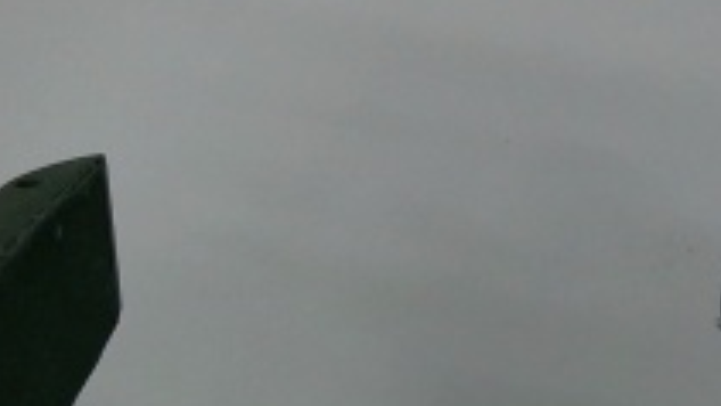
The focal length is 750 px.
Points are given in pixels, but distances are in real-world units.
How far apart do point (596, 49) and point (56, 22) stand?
0.457 feet

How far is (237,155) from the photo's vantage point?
169mm

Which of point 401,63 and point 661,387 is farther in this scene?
point 401,63

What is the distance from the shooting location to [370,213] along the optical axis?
0.16 metres

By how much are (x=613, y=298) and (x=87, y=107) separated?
0.13m

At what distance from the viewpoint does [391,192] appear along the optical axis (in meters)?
0.17

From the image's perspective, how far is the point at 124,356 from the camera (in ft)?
0.47

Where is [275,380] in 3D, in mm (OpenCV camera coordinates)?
(-16, 33, 144)

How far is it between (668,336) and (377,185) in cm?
6.7

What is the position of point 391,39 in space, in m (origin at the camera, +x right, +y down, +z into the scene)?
(0.008, -0.042, 0.188)

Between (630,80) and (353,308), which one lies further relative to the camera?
(630,80)

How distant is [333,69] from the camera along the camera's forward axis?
18.3cm

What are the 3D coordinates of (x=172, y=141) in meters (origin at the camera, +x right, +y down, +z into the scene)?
(-0.043, -0.014, 0.170)

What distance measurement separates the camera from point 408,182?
0.17 meters

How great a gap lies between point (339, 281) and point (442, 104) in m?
0.05

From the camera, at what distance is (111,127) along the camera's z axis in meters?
0.17

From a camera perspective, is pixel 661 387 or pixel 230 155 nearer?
pixel 661 387

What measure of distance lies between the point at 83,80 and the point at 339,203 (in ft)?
0.23

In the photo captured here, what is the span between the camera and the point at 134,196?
6.41 inches

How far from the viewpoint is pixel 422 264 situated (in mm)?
158

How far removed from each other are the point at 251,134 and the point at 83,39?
53mm
